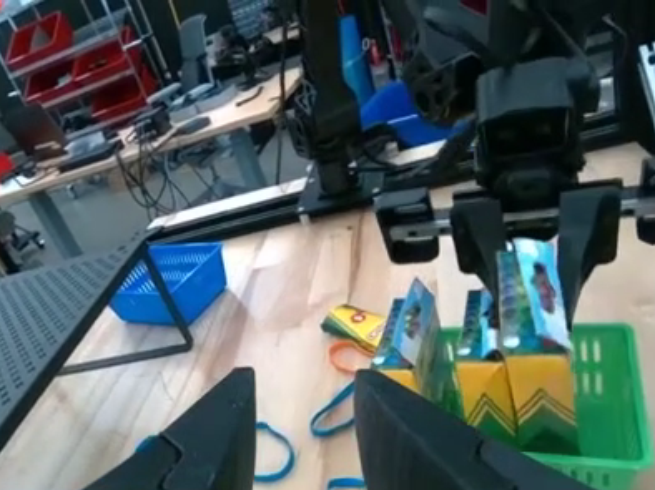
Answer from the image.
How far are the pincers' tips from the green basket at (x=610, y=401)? around 31.1 cm
